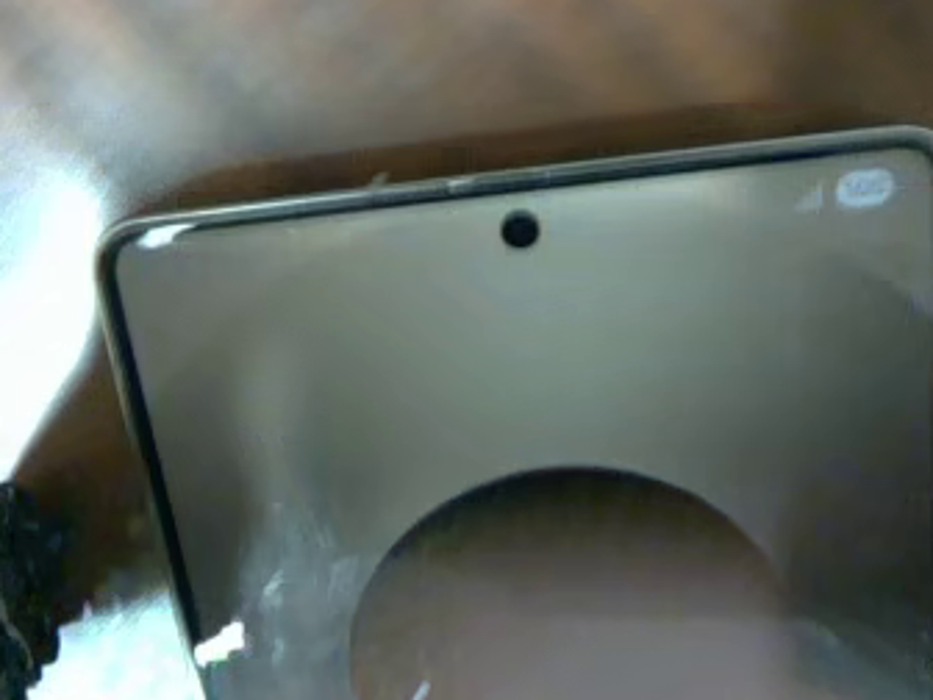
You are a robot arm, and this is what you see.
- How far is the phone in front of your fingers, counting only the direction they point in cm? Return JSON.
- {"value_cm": 0.5}
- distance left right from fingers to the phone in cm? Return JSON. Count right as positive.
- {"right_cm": 0.4}
